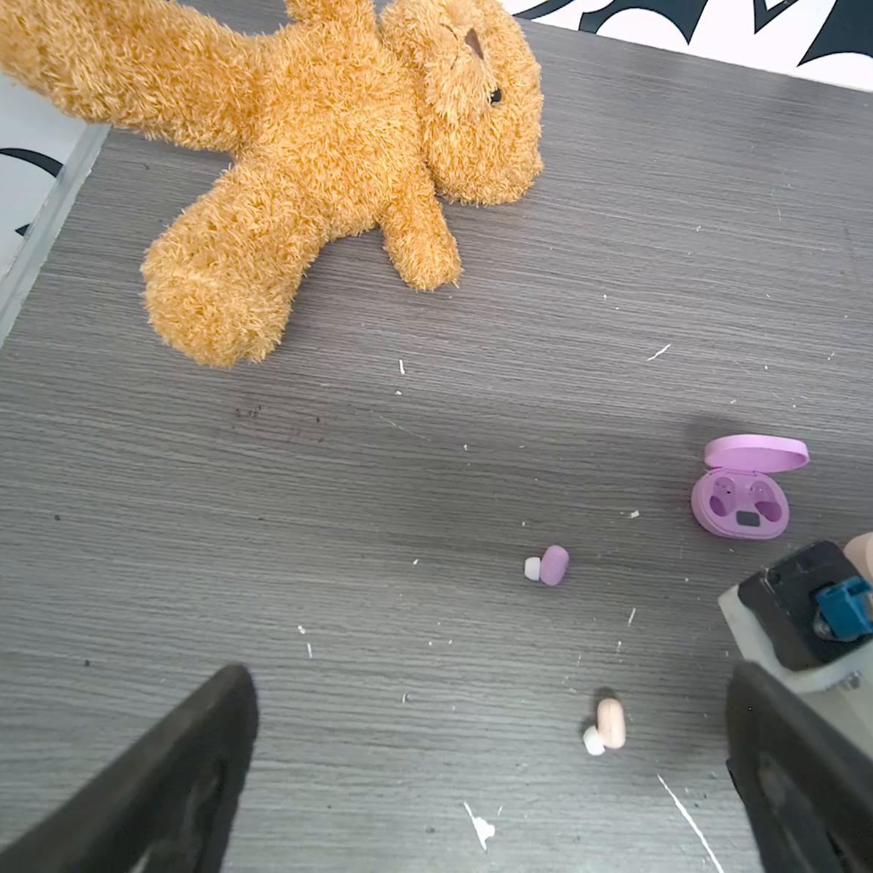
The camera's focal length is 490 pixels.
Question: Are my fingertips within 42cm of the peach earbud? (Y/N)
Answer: Y.

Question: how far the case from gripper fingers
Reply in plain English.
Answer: Looks like 27.3cm.

